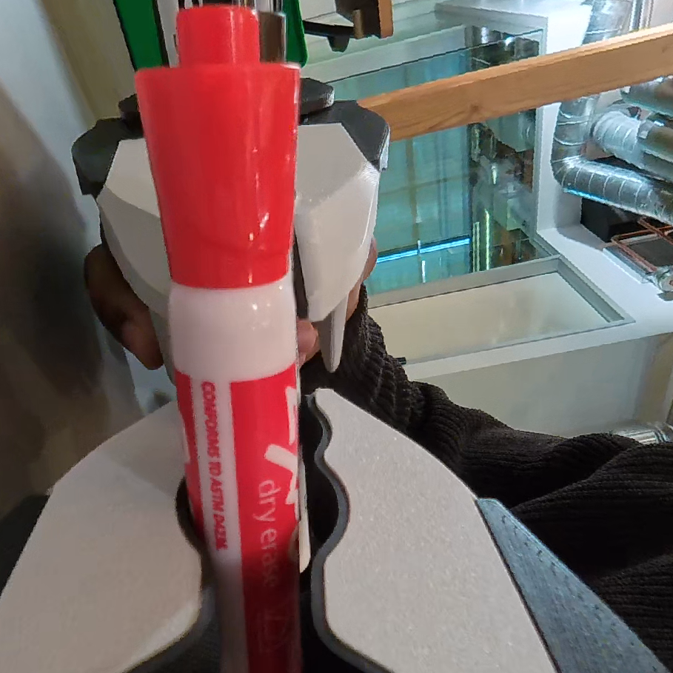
how far away is pixel (198, 637) from the red marker at (239, 377) -> About 3.2 centimetres
Please tell me the depth of pixel (278, 227) as seen from the camera. -> About 7.2 centimetres
quick check: pixel (585, 264) or the red marker at (239, 377) closer to cam? -> The red marker at (239, 377)
Depth estimate for pixel (139, 242), please. -> About 13.2 centimetres
Going by depth from the camera, is pixel (121, 81) the nearer one relative to pixel (198, 637)? -> No
